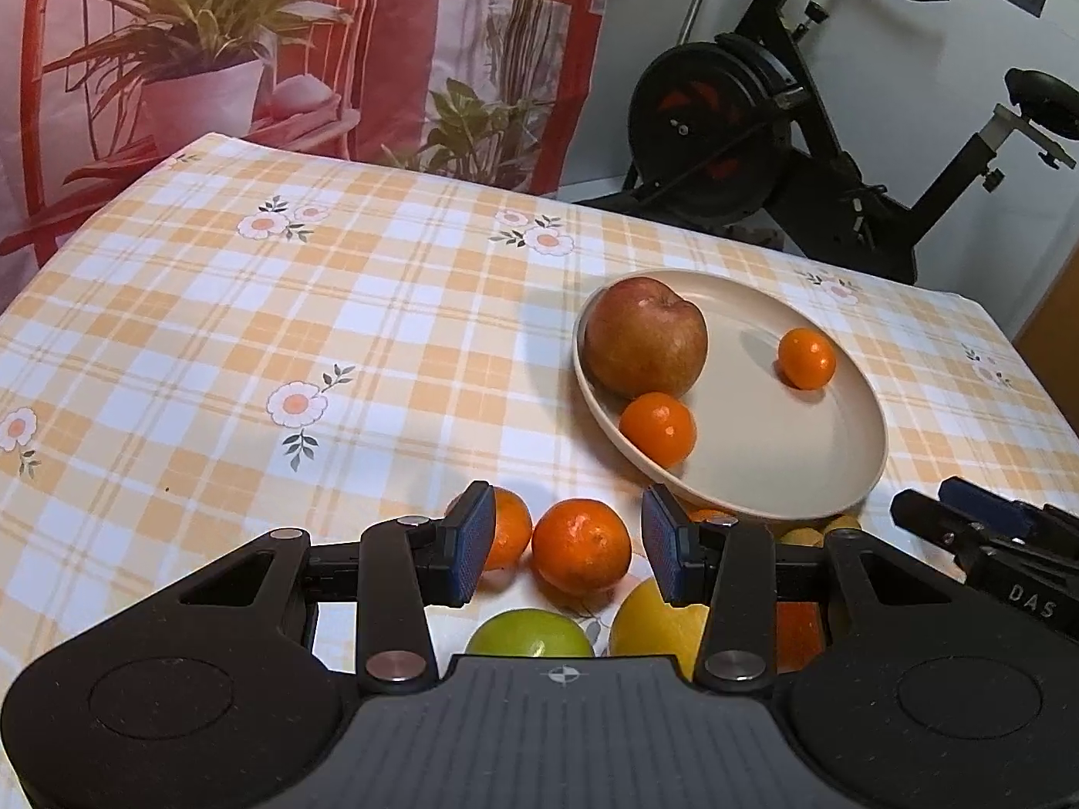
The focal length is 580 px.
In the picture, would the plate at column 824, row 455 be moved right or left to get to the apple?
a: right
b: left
b: left
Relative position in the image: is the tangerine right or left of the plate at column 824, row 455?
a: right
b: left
b: left
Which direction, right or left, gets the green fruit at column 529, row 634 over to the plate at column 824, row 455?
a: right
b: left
a: right
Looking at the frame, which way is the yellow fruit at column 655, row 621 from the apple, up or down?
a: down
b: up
a: down
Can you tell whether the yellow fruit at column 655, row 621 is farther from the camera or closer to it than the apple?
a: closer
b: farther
a: closer
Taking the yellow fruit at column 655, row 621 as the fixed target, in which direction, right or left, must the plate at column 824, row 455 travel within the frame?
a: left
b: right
a: left
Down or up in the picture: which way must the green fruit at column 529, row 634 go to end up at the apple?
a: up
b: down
a: up
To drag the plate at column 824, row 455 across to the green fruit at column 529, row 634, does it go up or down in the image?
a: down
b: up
a: down
